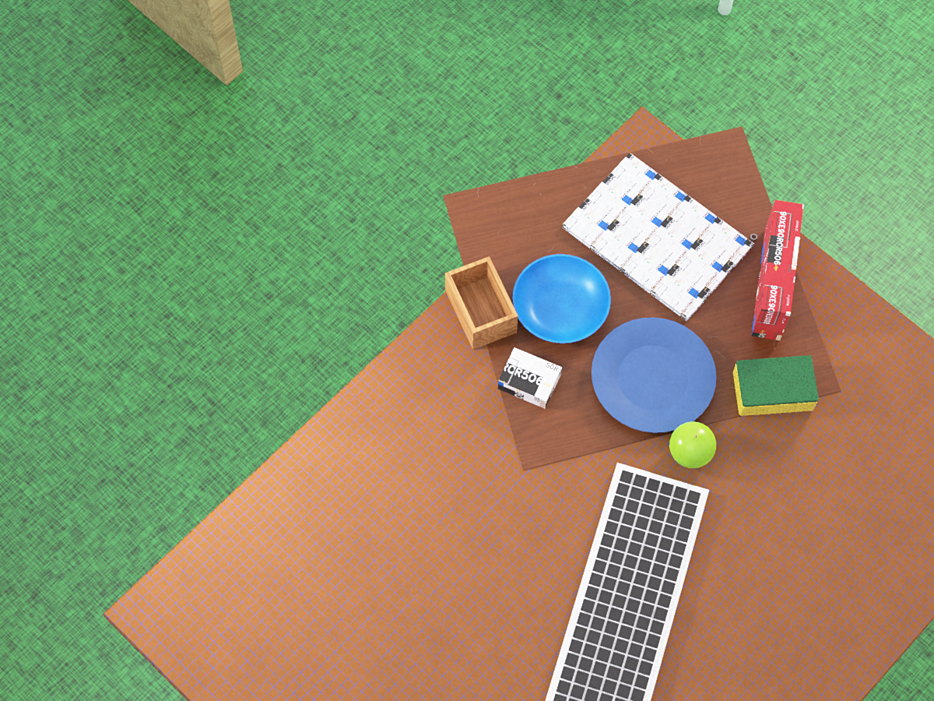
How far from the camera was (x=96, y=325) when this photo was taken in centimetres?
359.1

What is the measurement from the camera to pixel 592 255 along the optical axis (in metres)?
2.626

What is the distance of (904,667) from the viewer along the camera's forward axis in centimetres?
332.5

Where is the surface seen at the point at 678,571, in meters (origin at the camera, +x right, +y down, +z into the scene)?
(0.282, 0.295, 2.421)

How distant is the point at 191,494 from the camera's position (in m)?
3.451

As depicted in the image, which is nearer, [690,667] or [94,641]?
[690,667]

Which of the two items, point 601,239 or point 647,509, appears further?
point 601,239

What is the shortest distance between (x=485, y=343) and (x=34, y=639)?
4.109 ft

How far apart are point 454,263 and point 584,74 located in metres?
0.522

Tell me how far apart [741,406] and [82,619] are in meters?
1.443

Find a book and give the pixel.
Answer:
[658,236]

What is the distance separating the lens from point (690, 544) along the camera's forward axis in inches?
96.03

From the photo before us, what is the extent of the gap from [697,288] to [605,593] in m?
0.473

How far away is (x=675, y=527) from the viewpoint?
244.6cm

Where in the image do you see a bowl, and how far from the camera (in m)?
(561, 298), 2.594 m

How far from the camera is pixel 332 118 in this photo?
3.782 m

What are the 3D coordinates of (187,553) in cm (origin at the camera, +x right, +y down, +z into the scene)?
(-37.7, 27.3, 244.5)

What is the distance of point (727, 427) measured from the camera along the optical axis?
8.274 feet

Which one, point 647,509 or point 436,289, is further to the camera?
point 436,289
